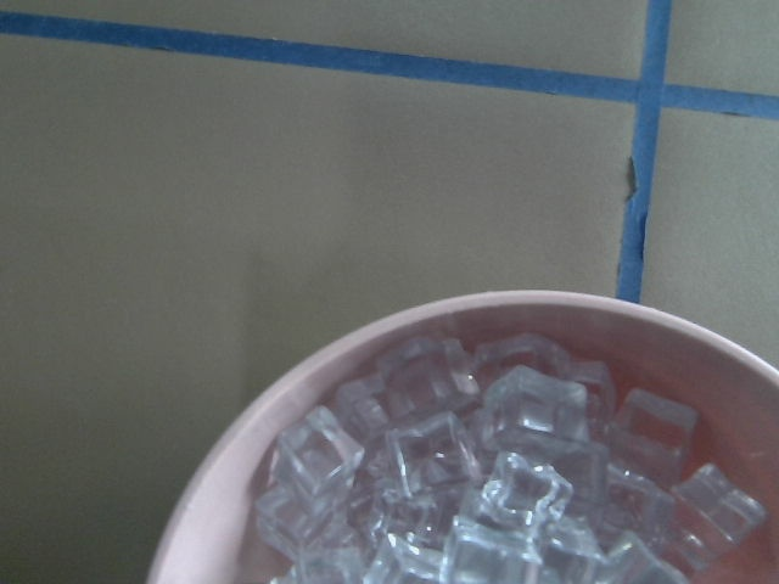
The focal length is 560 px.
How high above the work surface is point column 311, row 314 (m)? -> 0.000 m
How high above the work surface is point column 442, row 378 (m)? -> 0.057 m
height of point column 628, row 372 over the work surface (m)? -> 0.050 m
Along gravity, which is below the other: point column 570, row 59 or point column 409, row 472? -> point column 570, row 59
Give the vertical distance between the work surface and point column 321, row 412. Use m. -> 0.054 m
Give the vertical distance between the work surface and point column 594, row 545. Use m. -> 0.062 m
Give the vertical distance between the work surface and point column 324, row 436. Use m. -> 0.056 m
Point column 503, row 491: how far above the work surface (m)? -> 0.064 m
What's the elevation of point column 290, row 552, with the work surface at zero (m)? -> 0.051 m
